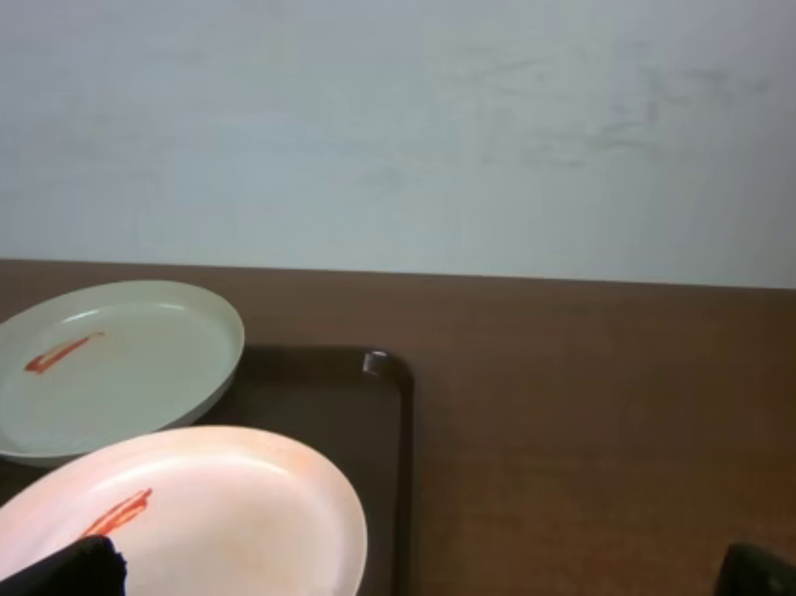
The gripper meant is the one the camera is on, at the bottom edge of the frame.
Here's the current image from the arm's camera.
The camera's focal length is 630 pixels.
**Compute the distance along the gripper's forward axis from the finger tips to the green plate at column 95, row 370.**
316 millimetres

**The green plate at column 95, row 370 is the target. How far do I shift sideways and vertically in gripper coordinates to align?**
Left 227 millimetres and down 127 millimetres

